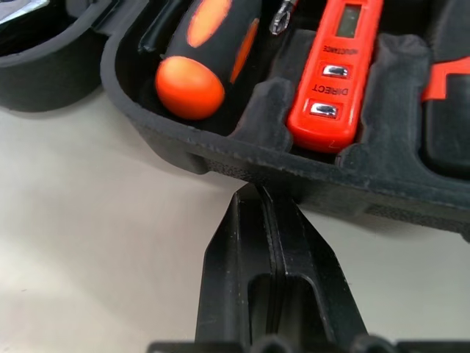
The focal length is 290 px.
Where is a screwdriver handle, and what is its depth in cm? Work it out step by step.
Position in the image: (194, 69)
Endpoints: (174, 35), (241, 68)
Size in the image = √((241 - 174)² + (68 - 35)²) = 75 px
Actual size ≈ 2.5 cm
Distance = focal length · actual size / size in the image = 290 · 2.5 / 75 = 9.7 cm
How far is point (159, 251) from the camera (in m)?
0.099
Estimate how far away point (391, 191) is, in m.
0.065
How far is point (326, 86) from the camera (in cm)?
8.6
